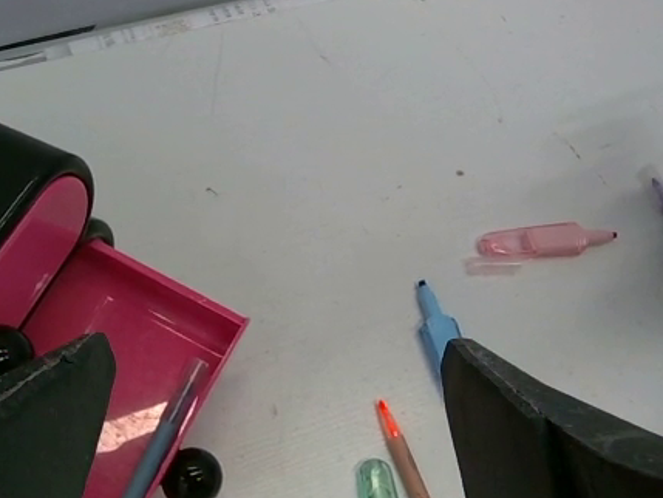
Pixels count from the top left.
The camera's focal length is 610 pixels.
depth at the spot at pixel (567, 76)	590 mm
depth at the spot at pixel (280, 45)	556 mm
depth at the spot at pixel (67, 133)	478 mm
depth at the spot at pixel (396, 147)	519 mm
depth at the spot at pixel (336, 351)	426 mm
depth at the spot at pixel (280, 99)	527 mm
